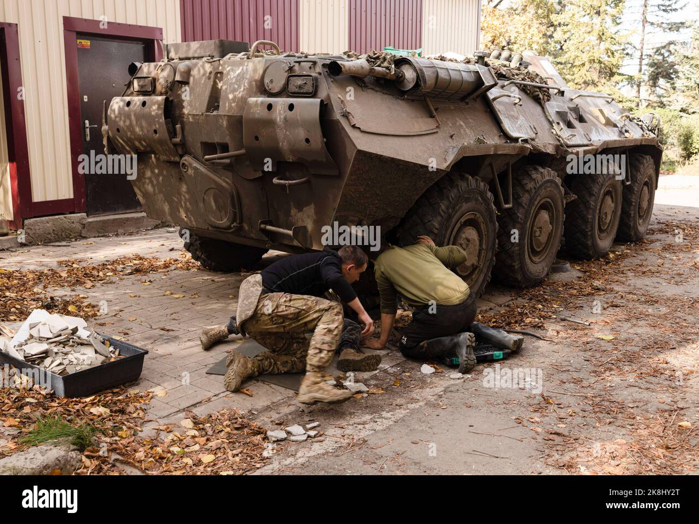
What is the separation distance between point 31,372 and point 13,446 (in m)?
0.88

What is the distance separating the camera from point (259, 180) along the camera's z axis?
643 centimetres

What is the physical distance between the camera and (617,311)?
7389mm

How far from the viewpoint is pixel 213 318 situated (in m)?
6.92

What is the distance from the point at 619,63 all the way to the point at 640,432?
33748mm

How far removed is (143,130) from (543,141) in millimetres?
4362

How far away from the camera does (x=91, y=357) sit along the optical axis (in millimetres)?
5042

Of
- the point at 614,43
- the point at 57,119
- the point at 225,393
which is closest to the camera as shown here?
the point at 225,393

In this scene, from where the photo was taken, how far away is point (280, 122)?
230 inches

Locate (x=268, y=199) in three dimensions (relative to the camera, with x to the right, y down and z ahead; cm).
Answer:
(-73, -56, 649)

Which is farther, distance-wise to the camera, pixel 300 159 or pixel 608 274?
pixel 608 274

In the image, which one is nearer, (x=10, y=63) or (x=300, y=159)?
(x=300, y=159)

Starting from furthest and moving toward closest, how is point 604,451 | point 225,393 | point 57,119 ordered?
point 57,119, point 225,393, point 604,451

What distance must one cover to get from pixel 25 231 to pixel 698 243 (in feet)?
33.6

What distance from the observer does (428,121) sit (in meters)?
6.44

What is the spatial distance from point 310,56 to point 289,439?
135 inches

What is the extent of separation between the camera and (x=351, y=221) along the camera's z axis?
6.11 meters

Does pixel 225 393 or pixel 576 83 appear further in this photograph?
pixel 576 83

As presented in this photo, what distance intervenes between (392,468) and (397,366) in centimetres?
176

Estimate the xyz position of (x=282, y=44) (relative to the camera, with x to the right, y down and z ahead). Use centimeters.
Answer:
(-127, -410, 1353)

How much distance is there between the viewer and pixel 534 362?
19.1 feet

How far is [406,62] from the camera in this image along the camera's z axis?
624 centimetres

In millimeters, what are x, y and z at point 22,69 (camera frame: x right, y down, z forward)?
(-4580, -2693, 10087)
